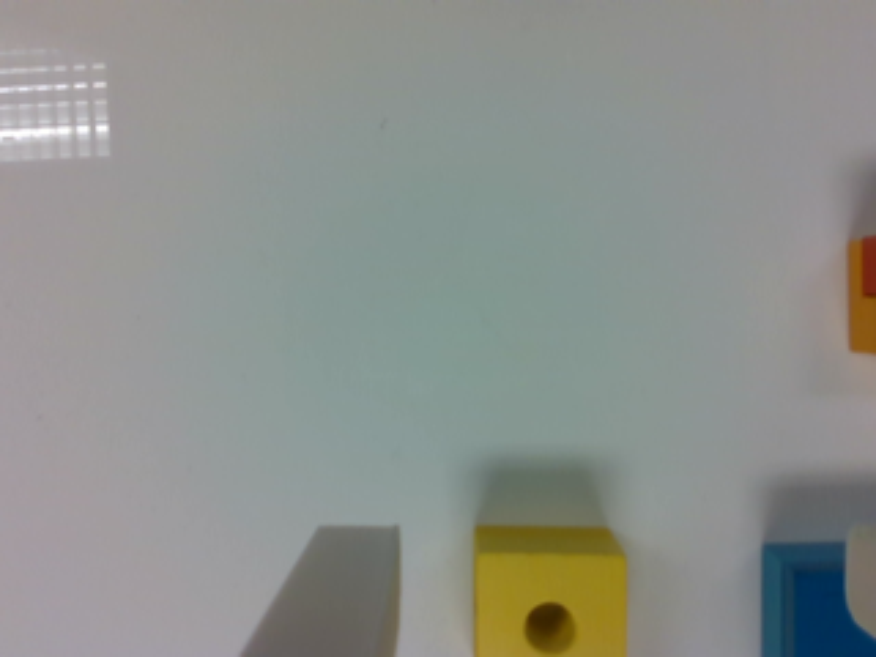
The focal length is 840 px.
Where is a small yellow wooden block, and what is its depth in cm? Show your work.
Position in the image: (548, 581)
Edges: (474, 591), (625, 591)
Size in pixels = 625 − 474 = 151 px
Actual size ≈ 4.9 cm
Depth = focal length × actual size / size in pixels = 840 × 4.9 / 151 = 27.3 cm
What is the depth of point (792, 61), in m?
0.29
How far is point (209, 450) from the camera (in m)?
0.31
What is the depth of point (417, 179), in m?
0.30
